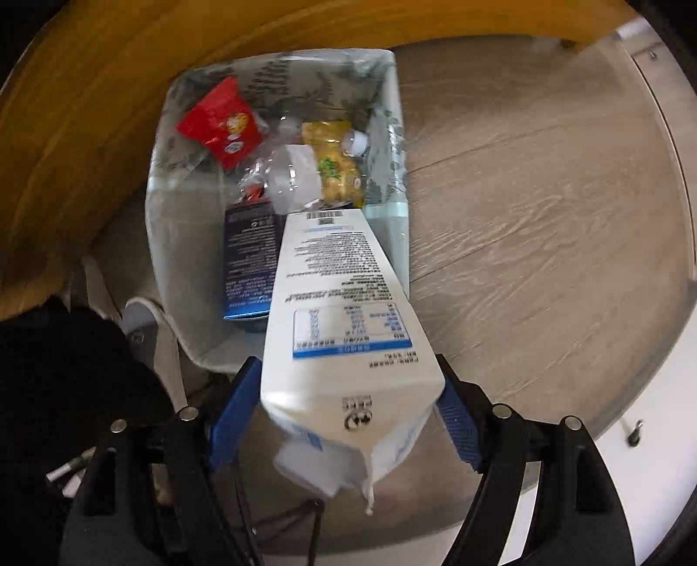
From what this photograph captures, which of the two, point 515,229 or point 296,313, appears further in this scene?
point 515,229

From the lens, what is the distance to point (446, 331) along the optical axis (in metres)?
0.358

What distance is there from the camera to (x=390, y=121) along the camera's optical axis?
167 millimetres

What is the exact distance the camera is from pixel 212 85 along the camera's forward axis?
164 mm

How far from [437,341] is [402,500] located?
0.378m

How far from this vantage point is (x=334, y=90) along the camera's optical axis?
19.8 cm

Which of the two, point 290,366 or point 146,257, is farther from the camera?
point 146,257

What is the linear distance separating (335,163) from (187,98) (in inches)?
6.66

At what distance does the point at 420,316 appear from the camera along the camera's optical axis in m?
0.354

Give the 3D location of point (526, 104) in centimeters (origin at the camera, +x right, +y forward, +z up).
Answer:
(29.3, 28.5, 30.7)

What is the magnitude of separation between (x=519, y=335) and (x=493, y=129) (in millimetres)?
318

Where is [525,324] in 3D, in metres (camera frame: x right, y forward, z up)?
(0.279, 0.353, -0.052)

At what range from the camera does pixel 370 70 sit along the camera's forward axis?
15.9cm

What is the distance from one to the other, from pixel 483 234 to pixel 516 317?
0.457 ft

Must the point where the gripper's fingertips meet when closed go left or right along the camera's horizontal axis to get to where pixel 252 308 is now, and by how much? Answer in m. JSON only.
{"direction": "left", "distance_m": 0.079}

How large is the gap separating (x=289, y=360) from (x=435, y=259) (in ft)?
0.961

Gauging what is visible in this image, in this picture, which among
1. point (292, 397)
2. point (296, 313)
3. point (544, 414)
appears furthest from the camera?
point (544, 414)

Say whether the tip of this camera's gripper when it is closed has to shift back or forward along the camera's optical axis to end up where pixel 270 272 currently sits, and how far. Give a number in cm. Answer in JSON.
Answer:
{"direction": "forward", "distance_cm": 9.1}

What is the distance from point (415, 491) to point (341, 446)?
526 millimetres

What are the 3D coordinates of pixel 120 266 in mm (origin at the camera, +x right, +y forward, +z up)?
(-406, 354, 45)

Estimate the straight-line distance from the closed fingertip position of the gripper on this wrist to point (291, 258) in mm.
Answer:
66

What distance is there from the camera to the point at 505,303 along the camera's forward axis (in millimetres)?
348

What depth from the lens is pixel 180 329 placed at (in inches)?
7.81

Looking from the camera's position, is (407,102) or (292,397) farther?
(407,102)

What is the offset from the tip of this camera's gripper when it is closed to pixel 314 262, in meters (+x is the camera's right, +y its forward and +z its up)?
(-0.018, 0.013, 0.052)

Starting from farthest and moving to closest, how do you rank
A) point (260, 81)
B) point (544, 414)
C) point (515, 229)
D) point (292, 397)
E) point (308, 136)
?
point (544, 414) → point (515, 229) → point (308, 136) → point (260, 81) → point (292, 397)

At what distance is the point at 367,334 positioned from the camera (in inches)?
3.91
